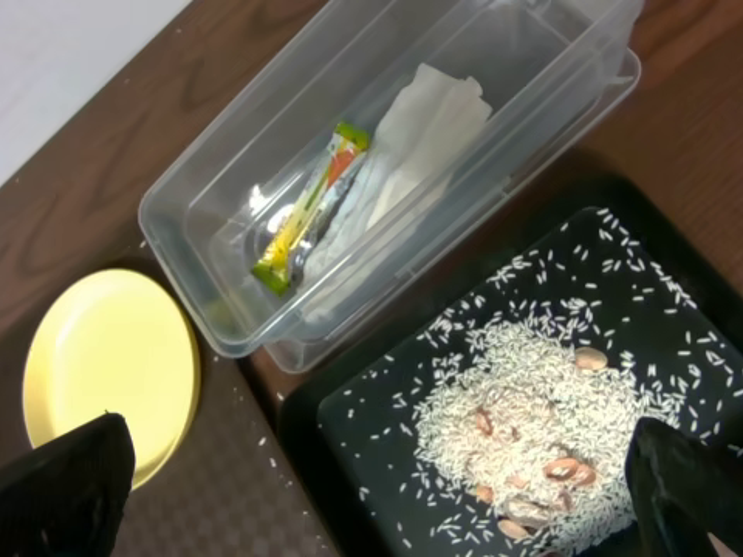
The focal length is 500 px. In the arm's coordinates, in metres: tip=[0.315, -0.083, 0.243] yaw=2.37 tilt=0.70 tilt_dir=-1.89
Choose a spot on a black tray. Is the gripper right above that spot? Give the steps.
Black tray: pixel (341, 461)
Spot straight below the gripper: (508, 399)
Error right in the image ~ -0.117 m
Error up in the image ~ -0.046 m
Image right, in the arm's axes = (cos(yaw), sin(yaw)) = (cos(2.37), sin(2.37)) = (-0.717, 0.697)
Image up, in the arm's axes = (-sin(yaw), cos(yaw)) = (-0.697, -0.717)
Move = error right * image right + error up * image up = -0.117 * (-0.717, 0.697) + (-0.046) * (-0.697, -0.717) = (0.116, -0.049) m
Target = tip + move = (0.315, -0.083) + (0.116, -0.049) = (0.431, -0.132) m
Length of the move = sqrt(0.116**2 + (-0.049)**2) = 0.126 m
Lined up (within 0.02 m)? 0.126 >= 0.02, so no
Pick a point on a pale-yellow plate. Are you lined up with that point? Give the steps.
Pale-yellow plate: pixel (110, 358)
Spot straight below the gripper: (508, 399)
Error right in the image ~ -0.336 m
Error up in the image ~ 0.027 m
Image right, in the arm's axes = (cos(yaw), sin(yaw)) = (cos(2.37), sin(2.37)) = (-0.717, 0.697)
Image up, in the arm's axes = (-sin(yaw), cos(yaw)) = (-0.697, -0.717)
Move = error right * image right + error up * image up = -0.336 * (-0.717, 0.697) + 0.027 * (-0.697, -0.717) = (0.222, -0.254) m
Target = tip + move = (0.315, -0.083) + (0.222, -0.254) = (0.537, -0.337) m
Length of the move = sqrt(0.222**2 + (-0.254)**2) = 0.337 m
Lined up (within 0.02 m)? 0.337 >= 0.02, so no
